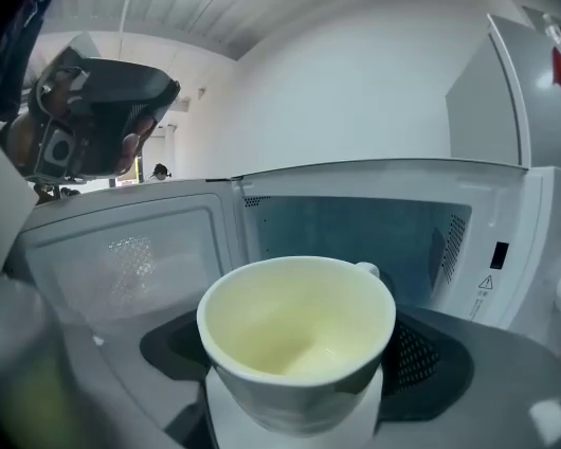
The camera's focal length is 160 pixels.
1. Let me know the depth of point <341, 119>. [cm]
94.9 centimeters
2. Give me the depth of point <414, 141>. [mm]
676 millimeters
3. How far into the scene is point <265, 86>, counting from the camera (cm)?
132.6 centimeters
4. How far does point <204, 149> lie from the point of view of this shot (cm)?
241.7 centimeters
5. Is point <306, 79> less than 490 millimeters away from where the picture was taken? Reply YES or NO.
NO
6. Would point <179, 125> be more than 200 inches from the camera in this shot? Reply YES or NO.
NO
